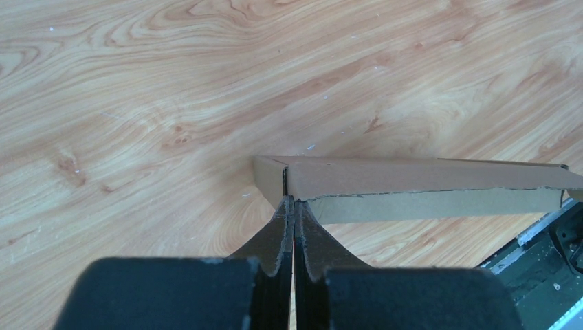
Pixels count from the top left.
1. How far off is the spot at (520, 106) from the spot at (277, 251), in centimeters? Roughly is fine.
approx 42 centimeters
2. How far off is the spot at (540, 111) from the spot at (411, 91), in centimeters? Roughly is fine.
approx 19 centimeters
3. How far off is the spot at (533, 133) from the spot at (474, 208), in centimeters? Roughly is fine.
approx 29 centimeters
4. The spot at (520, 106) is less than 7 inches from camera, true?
no
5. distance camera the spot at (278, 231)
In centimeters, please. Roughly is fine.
I'd estimate 10 centimeters.
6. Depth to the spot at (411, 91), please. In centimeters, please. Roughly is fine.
Close to 33 centimeters.
